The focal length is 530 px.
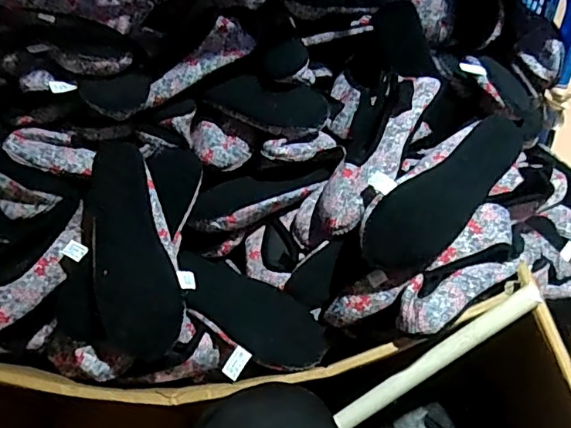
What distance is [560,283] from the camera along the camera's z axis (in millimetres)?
746

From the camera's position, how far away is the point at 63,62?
734mm

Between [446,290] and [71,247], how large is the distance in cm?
46.3

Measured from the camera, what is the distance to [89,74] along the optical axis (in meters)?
0.722

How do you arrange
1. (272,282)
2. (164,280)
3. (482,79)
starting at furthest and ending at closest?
1. (482,79)
2. (272,282)
3. (164,280)

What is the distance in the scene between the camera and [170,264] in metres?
0.610

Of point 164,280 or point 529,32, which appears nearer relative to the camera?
point 164,280

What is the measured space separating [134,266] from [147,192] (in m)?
0.092

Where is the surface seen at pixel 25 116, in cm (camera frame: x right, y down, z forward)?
(-37.3, -14.0, 77.1)

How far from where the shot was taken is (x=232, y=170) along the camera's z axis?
29.94 inches

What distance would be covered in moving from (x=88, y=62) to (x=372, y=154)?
1.294ft

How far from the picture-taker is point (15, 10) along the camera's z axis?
29.58 inches

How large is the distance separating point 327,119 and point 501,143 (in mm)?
234

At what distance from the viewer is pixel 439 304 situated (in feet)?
1.898

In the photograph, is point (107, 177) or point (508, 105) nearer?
point (107, 177)

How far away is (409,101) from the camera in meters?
0.695

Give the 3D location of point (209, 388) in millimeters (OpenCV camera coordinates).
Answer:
(-86, 198, 601)

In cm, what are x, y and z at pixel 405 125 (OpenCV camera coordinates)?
(15.7, -11.6, 68.5)

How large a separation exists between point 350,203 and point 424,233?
0.320 ft

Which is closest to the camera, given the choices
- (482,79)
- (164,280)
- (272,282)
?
(164,280)

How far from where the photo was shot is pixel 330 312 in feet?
2.164

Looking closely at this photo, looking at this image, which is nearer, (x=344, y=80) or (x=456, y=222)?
(x=456, y=222)

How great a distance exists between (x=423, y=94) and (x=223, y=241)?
1.107 feet
